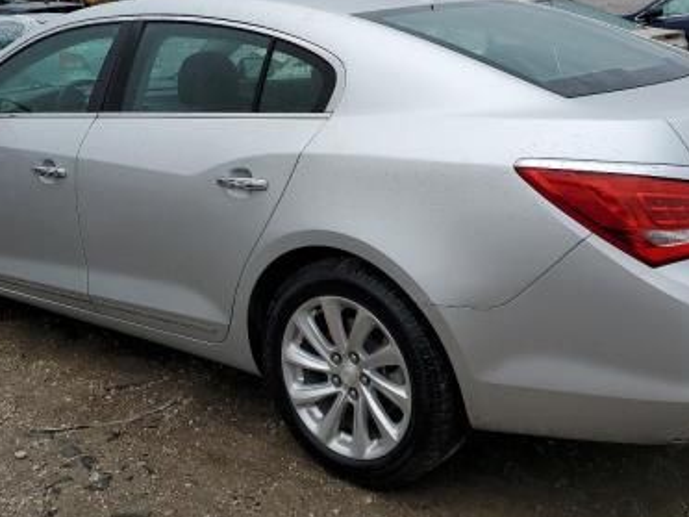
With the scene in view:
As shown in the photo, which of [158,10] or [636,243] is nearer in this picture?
[636,243]

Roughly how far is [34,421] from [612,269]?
2359mm

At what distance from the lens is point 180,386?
14.2 feet

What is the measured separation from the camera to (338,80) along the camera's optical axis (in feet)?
11.0

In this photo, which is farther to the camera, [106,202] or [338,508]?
[106,202]

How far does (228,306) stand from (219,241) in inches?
9.4

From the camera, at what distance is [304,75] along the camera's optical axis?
11.4 ft

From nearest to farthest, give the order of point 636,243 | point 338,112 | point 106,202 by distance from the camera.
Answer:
1. point 636,243
2. point 338,112
3. point 106,202

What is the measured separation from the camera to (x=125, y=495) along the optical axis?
343 centimetres

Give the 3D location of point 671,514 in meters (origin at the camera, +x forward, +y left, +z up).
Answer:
(3.32, -1.01, -0.79)

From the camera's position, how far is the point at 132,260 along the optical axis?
390cm

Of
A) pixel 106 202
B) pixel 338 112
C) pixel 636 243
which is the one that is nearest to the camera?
pixel 636 243

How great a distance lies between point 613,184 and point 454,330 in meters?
0.61

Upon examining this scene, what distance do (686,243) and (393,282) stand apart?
0.84 metres

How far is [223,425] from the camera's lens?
396 centimetres

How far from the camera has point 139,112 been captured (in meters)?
3.93

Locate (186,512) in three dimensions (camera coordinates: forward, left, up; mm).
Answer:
(3324, 505, -808)

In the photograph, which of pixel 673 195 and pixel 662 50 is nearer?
pixel 673 195

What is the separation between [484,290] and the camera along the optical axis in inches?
115

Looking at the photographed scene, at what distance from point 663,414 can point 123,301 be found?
2075 millimetres

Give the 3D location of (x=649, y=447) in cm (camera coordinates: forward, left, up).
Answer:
(378, -108, -67)

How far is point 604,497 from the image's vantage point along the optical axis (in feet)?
11.2

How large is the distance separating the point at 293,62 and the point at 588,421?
1515 mm
